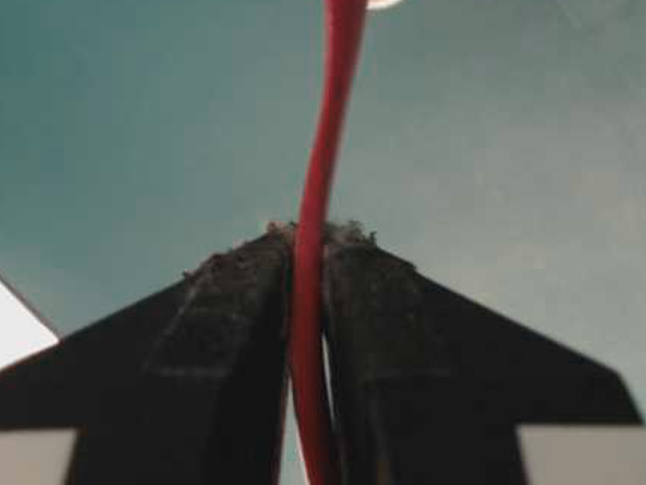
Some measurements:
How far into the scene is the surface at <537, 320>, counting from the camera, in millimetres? Its depth is about 294 millimetres.
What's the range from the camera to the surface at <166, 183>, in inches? 12.0 inches, roughly.
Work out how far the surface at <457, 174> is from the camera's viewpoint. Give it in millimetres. Depth: 273 millimetres.
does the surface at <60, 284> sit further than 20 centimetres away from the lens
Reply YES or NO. YES.
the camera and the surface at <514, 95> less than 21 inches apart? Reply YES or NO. YES.
